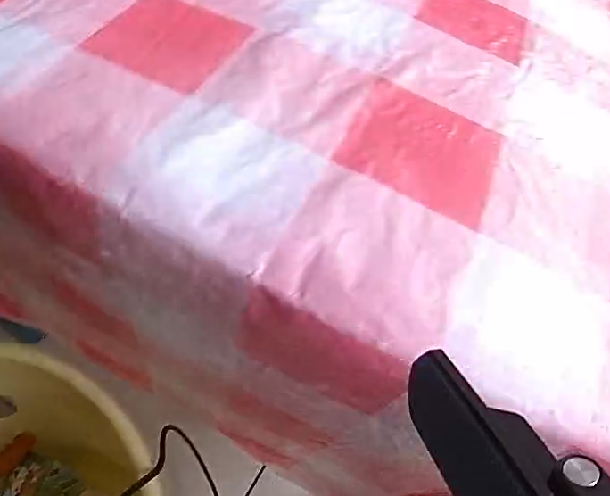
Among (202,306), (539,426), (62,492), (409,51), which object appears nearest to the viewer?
(539,426)

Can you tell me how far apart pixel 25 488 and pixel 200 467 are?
0.575 feet

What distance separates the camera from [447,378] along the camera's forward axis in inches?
4.14

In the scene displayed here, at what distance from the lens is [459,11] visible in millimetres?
258

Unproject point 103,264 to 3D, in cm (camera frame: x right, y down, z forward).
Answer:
(-7.4, 0.7, 19.3)

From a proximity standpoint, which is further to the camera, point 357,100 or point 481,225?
point 357,100

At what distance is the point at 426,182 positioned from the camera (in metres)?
0.189

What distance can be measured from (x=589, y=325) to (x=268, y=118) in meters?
0.135

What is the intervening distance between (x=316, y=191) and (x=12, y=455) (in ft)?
1.362

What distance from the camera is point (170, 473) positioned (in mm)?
510

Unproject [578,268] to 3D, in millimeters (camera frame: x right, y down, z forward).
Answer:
(99, 9, 180)

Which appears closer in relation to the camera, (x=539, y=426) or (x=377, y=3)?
(x=539, y=426)

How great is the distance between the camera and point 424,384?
11.2 cm

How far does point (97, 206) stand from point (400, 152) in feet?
0.351

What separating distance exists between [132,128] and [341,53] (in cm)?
9.6

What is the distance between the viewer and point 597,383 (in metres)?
0.157

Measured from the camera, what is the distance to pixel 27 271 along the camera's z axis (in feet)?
0.936

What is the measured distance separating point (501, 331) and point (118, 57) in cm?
17.2

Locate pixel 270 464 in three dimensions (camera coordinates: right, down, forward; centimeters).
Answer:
(-1.8, 14.9, 35.8)

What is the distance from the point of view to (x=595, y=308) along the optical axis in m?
0.172

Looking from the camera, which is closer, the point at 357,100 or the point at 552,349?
the point at 552,349

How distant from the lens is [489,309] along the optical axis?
16.5 cm

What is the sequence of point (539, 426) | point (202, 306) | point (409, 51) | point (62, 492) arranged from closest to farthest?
point (539, 426) → point (202, 306) → point (409, 51) → point (62, 492)
